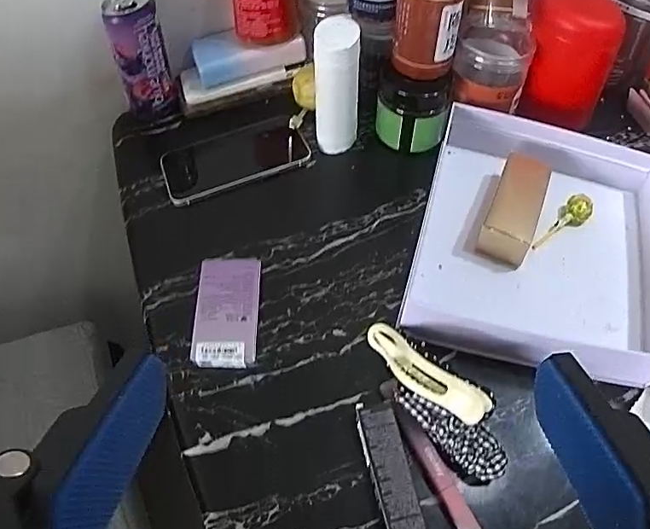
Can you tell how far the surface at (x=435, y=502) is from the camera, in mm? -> 339 mm
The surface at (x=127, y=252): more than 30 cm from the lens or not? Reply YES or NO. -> YES
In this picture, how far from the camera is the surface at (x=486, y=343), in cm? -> 37.8 cm
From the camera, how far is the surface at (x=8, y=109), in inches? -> 19.5 in
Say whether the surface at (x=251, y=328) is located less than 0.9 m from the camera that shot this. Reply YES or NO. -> YES
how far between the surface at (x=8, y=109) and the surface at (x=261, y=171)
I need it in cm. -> 31.0 cm
